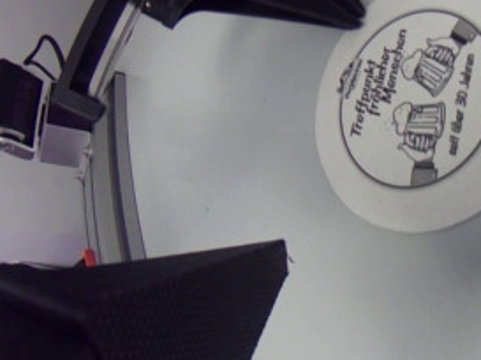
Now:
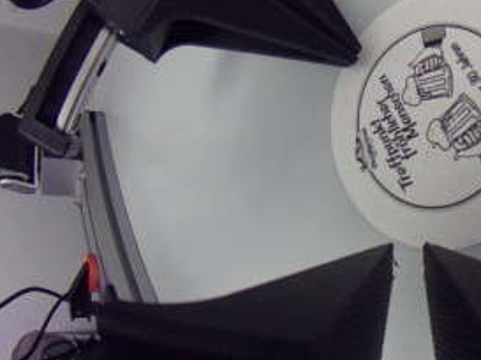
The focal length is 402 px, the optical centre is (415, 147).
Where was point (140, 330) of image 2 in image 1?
on the gripper
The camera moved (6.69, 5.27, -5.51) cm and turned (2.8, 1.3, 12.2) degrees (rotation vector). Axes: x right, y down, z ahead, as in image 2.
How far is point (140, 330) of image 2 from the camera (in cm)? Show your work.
Match in image 1: it moves with the camera, so can't triangulate
Depth ~ 4.6 cm
